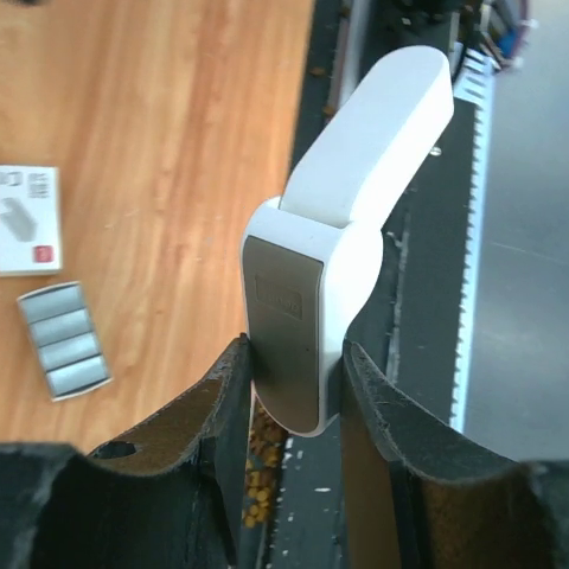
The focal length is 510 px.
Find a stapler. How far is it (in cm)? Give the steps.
Pixel: (347, 196)
Edges: (263, 202), (382, 248)
Size in the image = √((382 - 263)² + (248 - 202)²) = 128 px
Actual size ≈ 3.1 cm
Distance from the camera = focal length · actual size / size in the image = 510 · 3.1 / 128 = 12.4 cm
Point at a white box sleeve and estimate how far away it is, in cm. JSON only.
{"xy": [24, 218], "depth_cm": 25.6}
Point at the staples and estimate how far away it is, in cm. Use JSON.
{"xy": [63, 340], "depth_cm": 25.9}
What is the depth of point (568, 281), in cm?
42.1
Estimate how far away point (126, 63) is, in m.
0.303
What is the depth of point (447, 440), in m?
0.079
